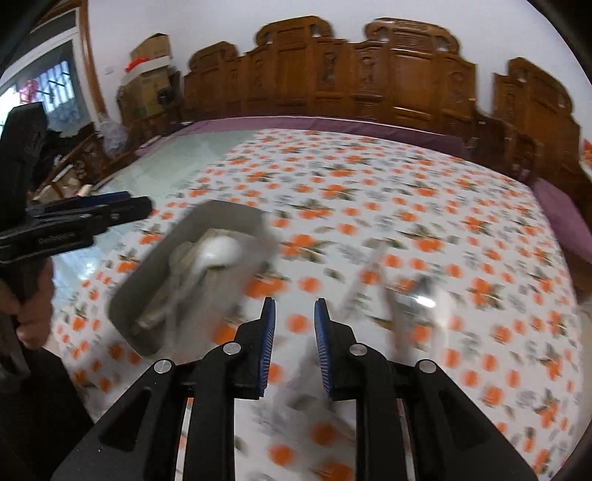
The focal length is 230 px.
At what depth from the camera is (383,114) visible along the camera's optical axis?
3.218 ft

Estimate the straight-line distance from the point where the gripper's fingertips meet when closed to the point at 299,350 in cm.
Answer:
9.5

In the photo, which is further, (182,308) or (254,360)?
(182,308)

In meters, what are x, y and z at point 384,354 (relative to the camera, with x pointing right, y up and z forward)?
(0.086, -0.099, 0.188)

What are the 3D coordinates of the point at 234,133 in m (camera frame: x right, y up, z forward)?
(-0.210, 0.402, 0.699)

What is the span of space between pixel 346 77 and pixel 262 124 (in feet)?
1.78

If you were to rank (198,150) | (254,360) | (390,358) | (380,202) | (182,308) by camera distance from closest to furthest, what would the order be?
1. (254,360)
2. (390,358)
3. (182,308)
4. (380,202)
5. (198,150)

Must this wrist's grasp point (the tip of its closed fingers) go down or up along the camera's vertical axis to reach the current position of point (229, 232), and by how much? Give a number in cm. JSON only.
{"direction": "up", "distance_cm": 6.2}

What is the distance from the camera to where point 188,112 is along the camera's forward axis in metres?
1.55

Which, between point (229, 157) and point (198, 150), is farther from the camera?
point (198, 150)

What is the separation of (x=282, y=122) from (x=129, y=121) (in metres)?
1.38

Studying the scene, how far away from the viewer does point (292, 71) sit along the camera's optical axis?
1063mm

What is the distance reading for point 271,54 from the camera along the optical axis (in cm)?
103.7

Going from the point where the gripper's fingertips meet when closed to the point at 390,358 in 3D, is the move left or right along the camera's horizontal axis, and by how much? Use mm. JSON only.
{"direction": "right", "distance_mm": 89}

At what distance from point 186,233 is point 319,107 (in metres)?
1.18

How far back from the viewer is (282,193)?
0.39m

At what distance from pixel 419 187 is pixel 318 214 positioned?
208 mm

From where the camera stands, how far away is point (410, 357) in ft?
0.59

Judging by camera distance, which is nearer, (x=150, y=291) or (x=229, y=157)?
(x=150, y=291)

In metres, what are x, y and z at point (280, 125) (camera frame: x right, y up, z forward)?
(-0.074, 0.643, 1.057)

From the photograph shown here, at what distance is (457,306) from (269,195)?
1.092ft

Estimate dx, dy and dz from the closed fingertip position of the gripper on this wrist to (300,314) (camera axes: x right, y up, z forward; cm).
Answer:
(0.5, -3.0, 10.1)

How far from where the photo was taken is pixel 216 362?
0.07 m

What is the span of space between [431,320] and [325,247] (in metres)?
0.16

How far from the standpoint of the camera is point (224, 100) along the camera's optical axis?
53.50 inches

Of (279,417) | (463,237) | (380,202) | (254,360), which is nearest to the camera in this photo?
(254,360)

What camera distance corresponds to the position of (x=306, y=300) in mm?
240
